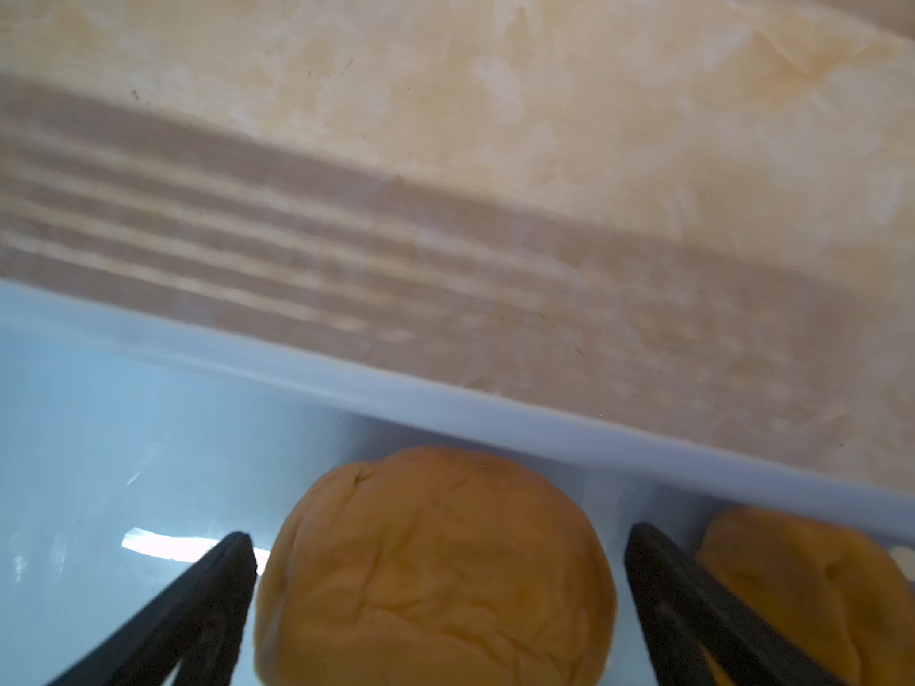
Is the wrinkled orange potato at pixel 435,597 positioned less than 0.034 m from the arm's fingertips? Yes
